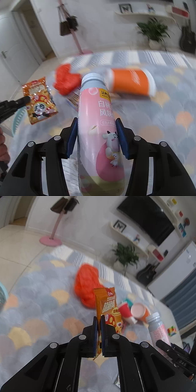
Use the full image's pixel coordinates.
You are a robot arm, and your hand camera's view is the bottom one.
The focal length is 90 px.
farther target (the patterned rug @ 31,316, the surface at 41,274):
The surface at 41,274
the orange snack packet @ 107,307 or the surface at 147,256 in front:
The orange snack packet @ 107,307
measured distance the orange snack packet @ 107,307 to the surface at 162,233:
77.5 in
the surface at 162,233 or the surface at 48,294 nearer camera:
The surface at 48,294
farther from camera (the surface at 60,307 vs the surface at 119,265):
The surface at 119,265
the surface at 103,266 depth from viewpoint:
19.2 in
